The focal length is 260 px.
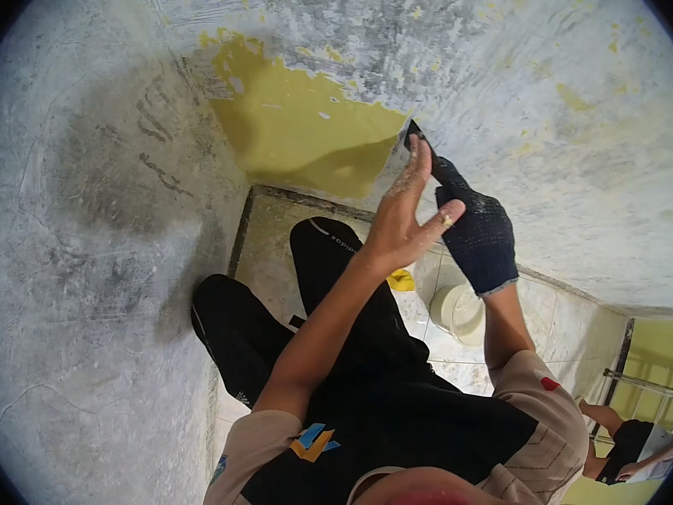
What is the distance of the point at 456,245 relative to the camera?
0.910 ft

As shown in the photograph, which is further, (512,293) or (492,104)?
(512,293)

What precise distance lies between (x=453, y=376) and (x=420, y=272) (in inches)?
17.46

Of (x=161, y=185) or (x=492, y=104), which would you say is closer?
(x=492, y=104)

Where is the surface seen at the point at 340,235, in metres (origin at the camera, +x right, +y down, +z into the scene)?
(0.009, -0.034, 0.535)

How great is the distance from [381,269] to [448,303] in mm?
530

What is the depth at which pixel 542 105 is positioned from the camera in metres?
0.173

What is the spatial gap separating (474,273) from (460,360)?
79.6cm

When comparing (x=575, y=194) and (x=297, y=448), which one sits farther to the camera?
(x=575, y=194)

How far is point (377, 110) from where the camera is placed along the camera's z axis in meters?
0.299

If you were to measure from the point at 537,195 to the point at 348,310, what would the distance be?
0.389 meters

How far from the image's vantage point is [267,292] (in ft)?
2.663

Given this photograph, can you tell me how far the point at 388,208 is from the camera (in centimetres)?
31.1

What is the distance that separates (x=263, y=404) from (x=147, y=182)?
0.346m

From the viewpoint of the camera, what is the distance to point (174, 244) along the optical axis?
0.370 meters

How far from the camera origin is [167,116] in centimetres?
25.1

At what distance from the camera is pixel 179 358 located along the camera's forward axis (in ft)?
1.446

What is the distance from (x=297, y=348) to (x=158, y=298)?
9.48 inches

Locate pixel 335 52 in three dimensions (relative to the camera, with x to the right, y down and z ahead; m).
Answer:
(-0.001, -0.209, 0.211)

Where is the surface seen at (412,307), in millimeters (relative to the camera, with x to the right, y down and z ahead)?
(260, 190, 851)

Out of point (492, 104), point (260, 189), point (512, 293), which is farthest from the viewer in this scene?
point (260, 189)

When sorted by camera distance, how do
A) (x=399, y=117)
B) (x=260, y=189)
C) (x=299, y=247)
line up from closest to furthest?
1. (x=399, y=117)
2. (x=299, y=247)
3. (x=260, y=189)

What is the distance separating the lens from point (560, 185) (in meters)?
0.285
